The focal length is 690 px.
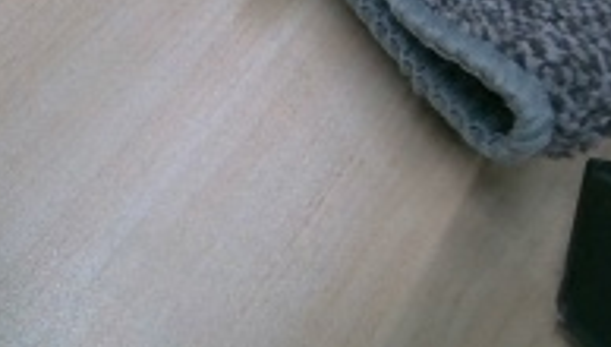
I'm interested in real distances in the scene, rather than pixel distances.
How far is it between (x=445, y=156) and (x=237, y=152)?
3.5cm

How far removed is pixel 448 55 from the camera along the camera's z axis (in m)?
0.106

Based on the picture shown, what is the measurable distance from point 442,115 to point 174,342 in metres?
0.056

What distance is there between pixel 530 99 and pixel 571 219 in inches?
1.16

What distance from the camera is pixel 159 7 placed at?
4.84 inches

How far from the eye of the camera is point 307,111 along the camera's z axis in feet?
0.395

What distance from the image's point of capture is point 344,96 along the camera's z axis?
0.123 meters

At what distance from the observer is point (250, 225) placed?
11.0cm

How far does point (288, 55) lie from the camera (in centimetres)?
12.4

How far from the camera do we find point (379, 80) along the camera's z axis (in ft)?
0.413

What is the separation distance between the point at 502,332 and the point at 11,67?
90 millimetres

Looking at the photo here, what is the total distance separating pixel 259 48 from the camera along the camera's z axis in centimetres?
12.4

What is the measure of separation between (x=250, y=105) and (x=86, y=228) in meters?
0.035

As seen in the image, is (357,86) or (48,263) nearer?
(48,263)

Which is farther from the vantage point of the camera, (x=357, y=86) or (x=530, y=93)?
(x=357, y=86)

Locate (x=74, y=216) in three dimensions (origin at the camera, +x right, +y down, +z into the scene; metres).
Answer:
(-0.037, 0.007, 0.104)

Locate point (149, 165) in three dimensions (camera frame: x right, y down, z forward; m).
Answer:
(-0.026, -0.001, 0.110)

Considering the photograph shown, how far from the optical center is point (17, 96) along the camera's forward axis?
0.110 metres

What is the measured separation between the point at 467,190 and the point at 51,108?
2.79 inches

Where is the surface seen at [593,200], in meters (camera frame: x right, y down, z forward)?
(0.035, 0.003, 0.093)
